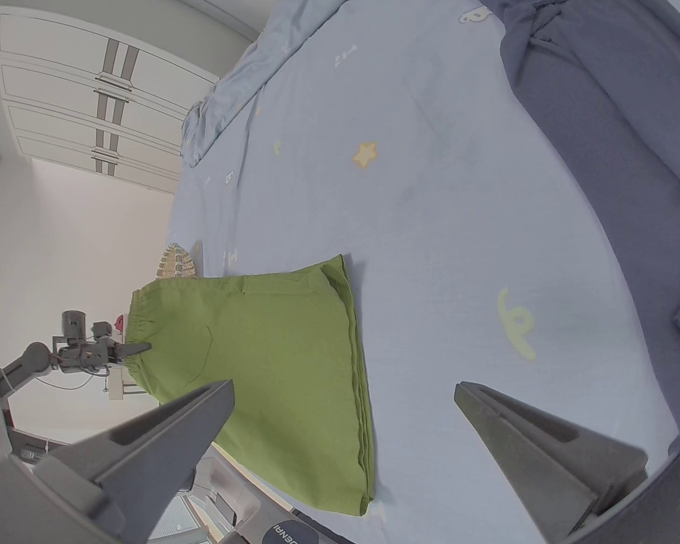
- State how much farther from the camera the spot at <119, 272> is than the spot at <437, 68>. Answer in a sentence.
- Relative to the camera, the spot at <119, 272> is deeper than the spot at <437, 68> by 187.6 cm.
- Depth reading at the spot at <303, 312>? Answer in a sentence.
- The depth of the spot at <303, 312> is 27.9 cm.
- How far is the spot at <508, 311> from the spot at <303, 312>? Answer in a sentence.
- In the real scene, the spot at <508, 311> and the spot at <303, 312> are separated by 20.8 cm, point to point.
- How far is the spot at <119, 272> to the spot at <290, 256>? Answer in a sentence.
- The vector from the spot at <119, 272> to the spot at <290, 256> has a length of 293.0 cm.
